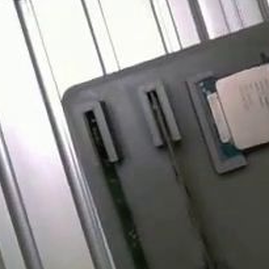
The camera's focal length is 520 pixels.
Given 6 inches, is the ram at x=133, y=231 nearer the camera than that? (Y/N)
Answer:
N
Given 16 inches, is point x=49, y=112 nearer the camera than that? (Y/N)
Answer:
Y
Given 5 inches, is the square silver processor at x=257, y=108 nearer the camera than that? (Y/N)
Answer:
N
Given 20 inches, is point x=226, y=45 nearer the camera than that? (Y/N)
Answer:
Y
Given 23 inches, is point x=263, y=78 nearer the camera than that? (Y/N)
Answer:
Y
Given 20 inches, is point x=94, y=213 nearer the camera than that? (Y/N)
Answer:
Y
